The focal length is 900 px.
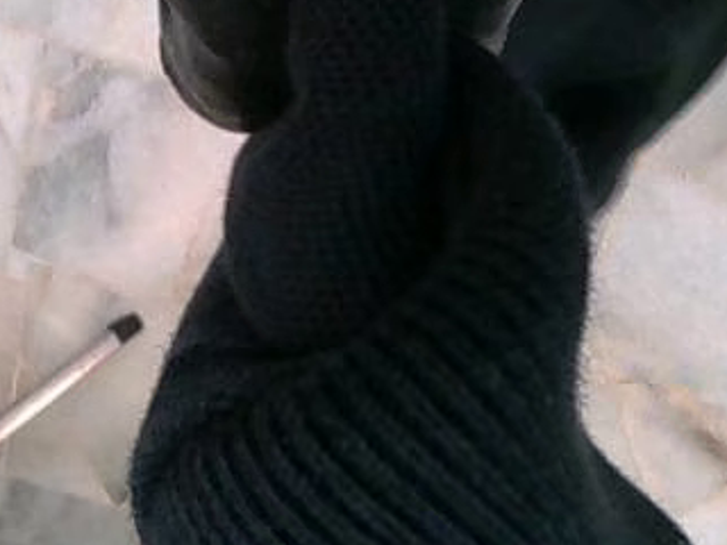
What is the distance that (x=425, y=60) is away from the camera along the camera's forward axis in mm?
57

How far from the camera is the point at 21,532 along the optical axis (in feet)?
3.90

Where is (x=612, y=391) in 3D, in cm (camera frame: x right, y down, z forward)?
(24.5, 11.6, 94.8)

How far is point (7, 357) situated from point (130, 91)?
1.258 ft

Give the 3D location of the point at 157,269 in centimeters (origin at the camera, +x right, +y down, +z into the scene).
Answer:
(-22.2, -0.4, 96.8)

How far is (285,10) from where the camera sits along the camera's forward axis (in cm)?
6.0

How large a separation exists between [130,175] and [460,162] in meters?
0.91

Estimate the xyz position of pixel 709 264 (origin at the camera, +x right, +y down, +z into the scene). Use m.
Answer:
(0.314, -0.009, 0.866)

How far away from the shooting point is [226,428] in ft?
0.20

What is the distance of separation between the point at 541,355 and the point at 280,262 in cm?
1.7

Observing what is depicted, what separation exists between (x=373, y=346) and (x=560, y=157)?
0.02 metres

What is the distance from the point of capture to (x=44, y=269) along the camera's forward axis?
0.99m

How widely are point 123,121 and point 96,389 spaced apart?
1.103 feet

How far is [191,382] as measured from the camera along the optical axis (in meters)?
0.06

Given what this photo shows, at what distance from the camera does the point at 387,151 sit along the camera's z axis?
0.188 feet

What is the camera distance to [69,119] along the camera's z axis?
907 mm

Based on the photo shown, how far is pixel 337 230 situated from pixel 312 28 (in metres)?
0.01

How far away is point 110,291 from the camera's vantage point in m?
0.99
